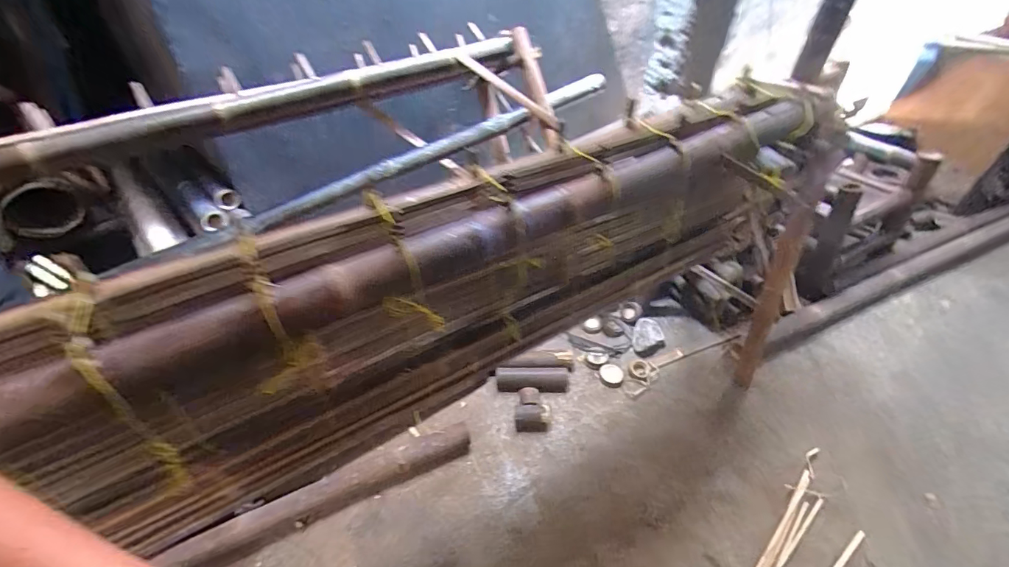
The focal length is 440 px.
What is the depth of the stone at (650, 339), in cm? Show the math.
Endpoints: (648, 317), (648, 356)
Real size ≈ 15.1 cm
Apparent size = 356 − 317 = 39 px
Distance = focal length × real size ÷ apparent size = 440 × 15.1 ÷ 39 = 170.4 cm
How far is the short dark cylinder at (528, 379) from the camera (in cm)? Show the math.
Endpoints: (495, 380), (569, 380)
Real size ≈ 26.0 cm
Apparent size = 569 − 495 = 74 px
Distance = focal length × real size ÷ apparent size = 440 × 26.0 ÷ 74 = 154.6 cm
